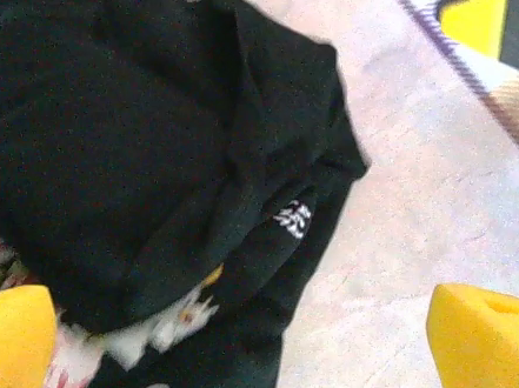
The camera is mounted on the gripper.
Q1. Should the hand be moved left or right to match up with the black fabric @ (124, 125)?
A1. Going by the photo, left.

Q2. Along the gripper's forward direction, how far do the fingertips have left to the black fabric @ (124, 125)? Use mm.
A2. 180 mm or so.

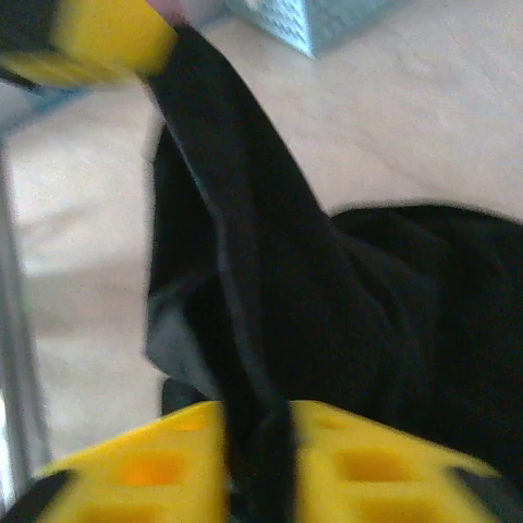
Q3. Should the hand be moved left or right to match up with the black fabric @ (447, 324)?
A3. Going by the photo, right.

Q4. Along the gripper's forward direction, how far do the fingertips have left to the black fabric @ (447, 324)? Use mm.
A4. 132 mm or so.

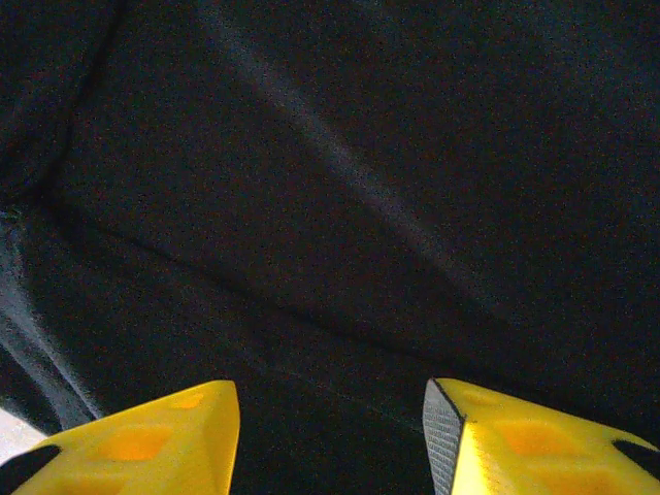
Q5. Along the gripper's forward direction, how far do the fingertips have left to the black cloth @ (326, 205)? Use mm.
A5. 62 mm or so.

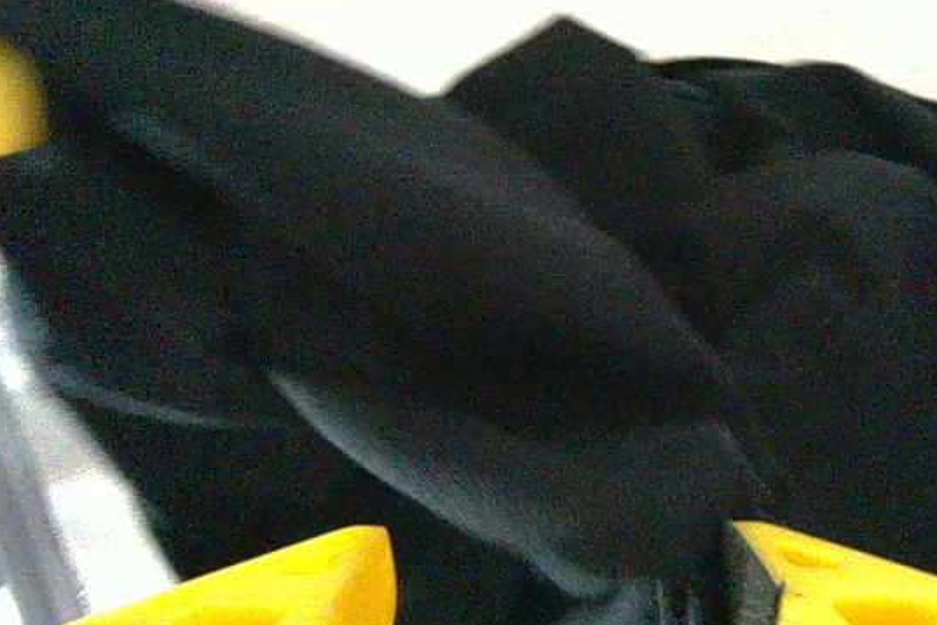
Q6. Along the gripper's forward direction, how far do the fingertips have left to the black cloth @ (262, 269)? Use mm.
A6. 39 mm or so.

